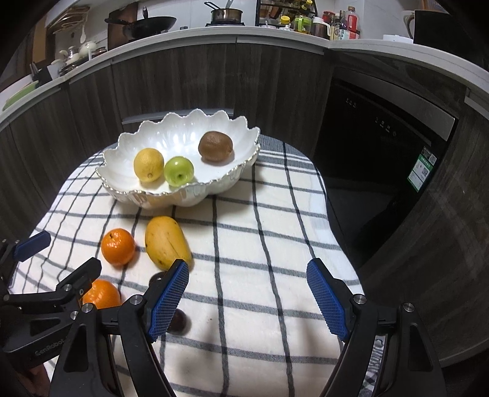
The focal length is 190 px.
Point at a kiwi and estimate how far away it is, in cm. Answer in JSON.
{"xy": [214, 145], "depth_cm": 29.8}
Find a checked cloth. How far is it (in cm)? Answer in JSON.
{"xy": [259, 336], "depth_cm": 15.0}
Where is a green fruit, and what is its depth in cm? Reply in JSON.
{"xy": [179, 168], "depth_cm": 25.6}
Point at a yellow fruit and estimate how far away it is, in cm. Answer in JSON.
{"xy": [165, 240], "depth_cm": 18.7}
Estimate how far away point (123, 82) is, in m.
0.571
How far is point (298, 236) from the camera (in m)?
0.236
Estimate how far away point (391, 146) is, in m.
0.321
